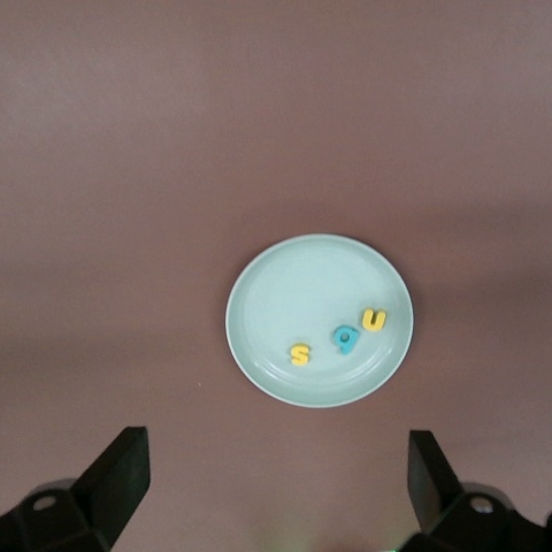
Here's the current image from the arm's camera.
Input: Teleop check — nudging the hand 70 cm forward, would it still be short of the pale mint-green plate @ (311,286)?
Output: No
Input: In this wrist-cam shot, is the pale mint-green plate right of the fingers?
Output: Yes
